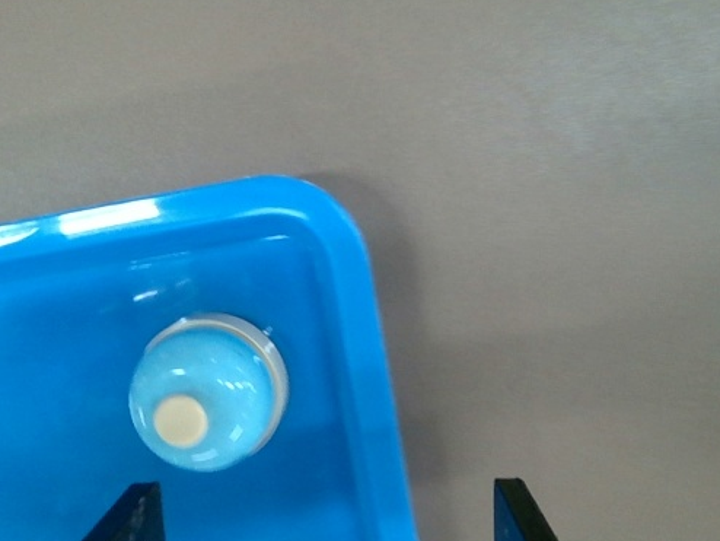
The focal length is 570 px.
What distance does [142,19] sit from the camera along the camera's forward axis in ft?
0.759

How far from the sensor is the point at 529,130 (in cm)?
22.6

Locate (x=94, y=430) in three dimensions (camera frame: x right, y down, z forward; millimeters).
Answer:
(-121, 73, 255)

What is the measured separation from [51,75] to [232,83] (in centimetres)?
7.7

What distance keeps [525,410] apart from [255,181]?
147 millimetres

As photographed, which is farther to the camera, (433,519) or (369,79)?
(433,519)

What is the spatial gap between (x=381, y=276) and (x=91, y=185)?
0.130 metres

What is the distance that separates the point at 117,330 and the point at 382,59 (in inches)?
6.36

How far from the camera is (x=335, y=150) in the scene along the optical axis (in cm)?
23.2

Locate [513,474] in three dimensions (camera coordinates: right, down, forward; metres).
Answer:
(0.068, 0.090, 0.244)

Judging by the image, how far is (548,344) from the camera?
0.236 metres

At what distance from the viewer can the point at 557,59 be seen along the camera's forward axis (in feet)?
0.726

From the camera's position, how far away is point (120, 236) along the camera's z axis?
212mm

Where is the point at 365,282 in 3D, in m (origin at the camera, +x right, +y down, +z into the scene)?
(0.002, 0.004, 0.205)

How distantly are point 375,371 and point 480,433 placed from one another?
2.64 inches

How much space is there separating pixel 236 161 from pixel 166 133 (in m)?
0.032

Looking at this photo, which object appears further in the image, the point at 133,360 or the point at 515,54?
the point at 133,360

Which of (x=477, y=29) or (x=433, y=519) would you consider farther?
(x=433, y=519)

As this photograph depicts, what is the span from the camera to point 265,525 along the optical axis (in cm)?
25.4

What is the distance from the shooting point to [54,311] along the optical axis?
0.815 ft

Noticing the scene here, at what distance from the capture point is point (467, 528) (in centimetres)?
24.9
